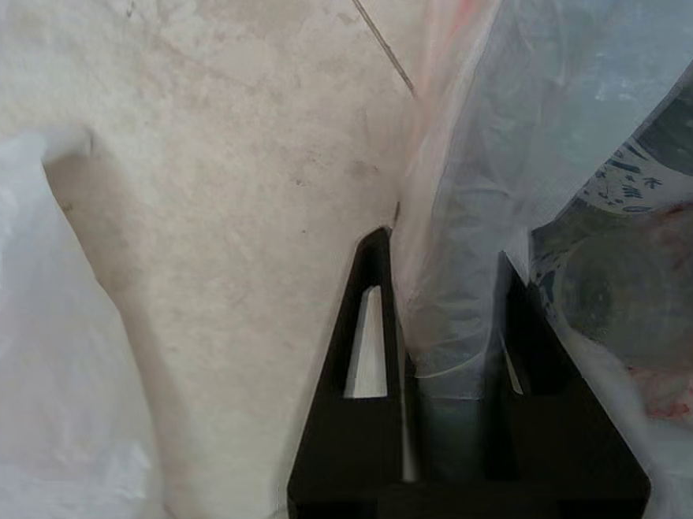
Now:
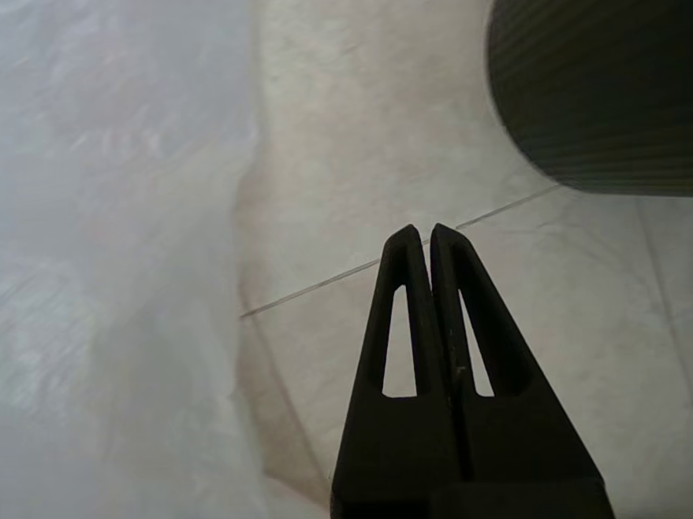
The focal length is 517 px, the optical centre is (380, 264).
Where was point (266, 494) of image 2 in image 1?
out of view
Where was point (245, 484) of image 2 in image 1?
out of view
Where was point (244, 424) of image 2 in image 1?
out of view
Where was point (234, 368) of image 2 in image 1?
out of view
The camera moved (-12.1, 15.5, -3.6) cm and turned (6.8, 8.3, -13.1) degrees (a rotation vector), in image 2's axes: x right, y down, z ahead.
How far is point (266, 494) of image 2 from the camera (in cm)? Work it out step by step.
In image 1: out of view, so can't triangulate
Depth ≈ 38.9 cm
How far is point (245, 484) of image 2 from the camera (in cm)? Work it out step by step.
In image 1: out of view, so can't triangulate
Depth ≈ 38.5 cm
